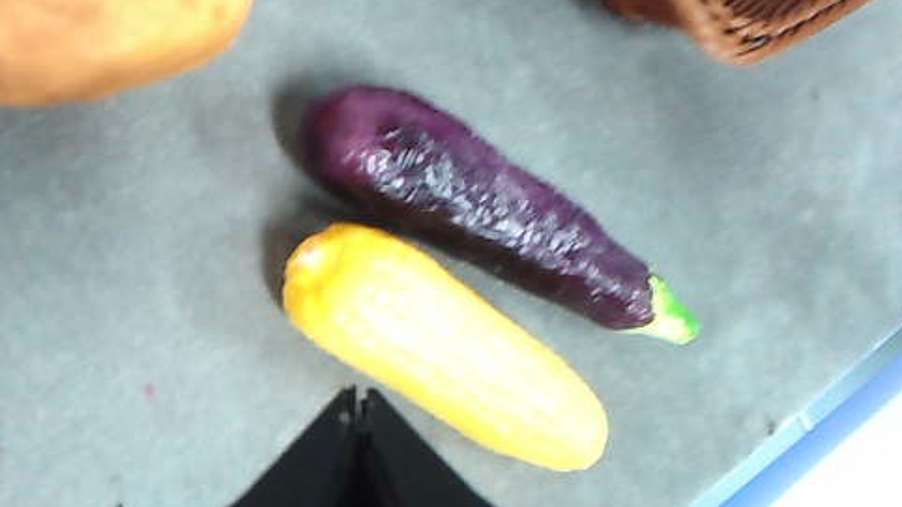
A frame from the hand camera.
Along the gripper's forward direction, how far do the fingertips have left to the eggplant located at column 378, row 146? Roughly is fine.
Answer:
I'd say 5in.
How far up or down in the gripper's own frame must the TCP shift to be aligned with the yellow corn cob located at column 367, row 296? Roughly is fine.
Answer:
It's 1in down.
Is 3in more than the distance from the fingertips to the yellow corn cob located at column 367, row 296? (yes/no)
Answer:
no
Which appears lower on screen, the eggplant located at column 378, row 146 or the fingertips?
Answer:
The fingertips are lower in the image.
